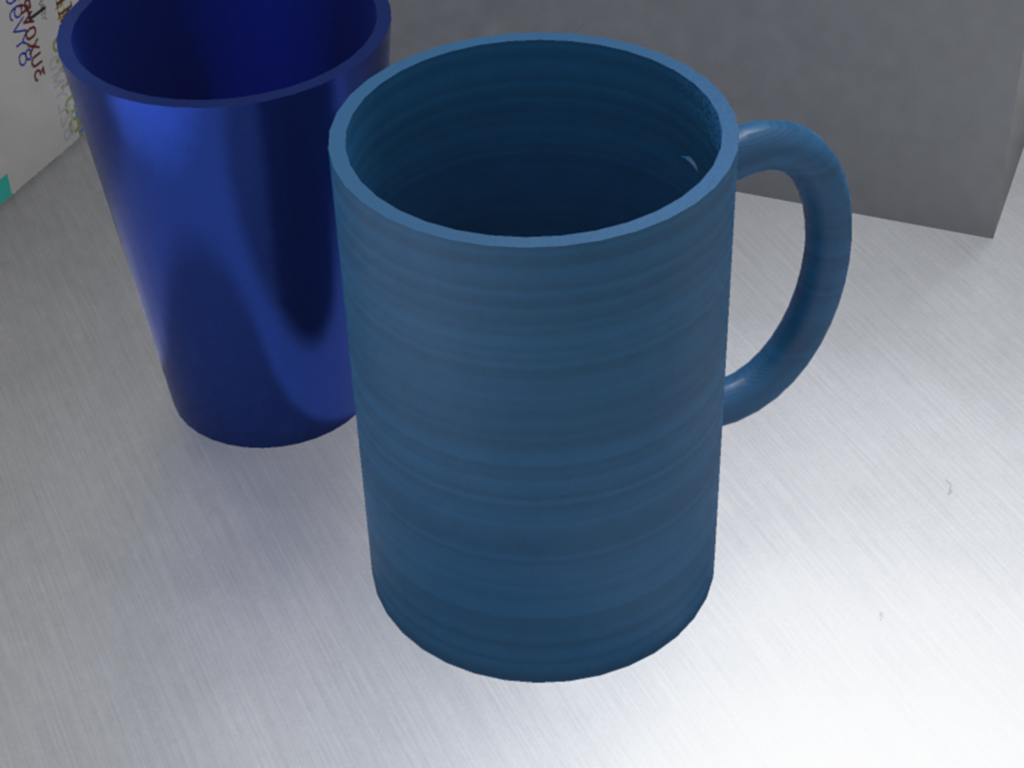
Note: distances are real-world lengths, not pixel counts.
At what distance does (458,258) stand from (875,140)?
208 millimetres

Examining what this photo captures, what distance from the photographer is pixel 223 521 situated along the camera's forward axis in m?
0.417

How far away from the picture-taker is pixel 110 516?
419mm

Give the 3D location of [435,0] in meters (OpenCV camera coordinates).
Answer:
(-0.021, -0.105, 0.514)

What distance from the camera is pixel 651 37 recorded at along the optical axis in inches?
19.52

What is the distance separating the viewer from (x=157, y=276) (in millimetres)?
406

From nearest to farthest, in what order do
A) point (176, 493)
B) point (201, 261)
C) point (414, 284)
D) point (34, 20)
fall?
1. point (414, 284)
2. point (201, 261)
3. point (176, 493)
4. point (34, 20)

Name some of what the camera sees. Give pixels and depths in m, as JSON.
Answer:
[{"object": "cup", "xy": [230, 194], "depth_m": 0.383}]

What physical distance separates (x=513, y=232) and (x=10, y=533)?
0.429ft

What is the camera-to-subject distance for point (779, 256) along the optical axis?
1.609 feet

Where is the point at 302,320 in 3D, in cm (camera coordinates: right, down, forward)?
(-4.6, -1.4, 41.1)

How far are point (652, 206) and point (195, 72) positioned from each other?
11.9cm

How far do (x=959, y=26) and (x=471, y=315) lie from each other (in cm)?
19.8

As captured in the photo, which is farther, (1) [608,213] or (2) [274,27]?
(2) [274,27]

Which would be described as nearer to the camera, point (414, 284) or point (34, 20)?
point (414, 284)

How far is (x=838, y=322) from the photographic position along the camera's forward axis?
0.468 m

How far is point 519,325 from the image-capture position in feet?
1.052

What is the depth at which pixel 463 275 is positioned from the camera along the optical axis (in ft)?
1.039
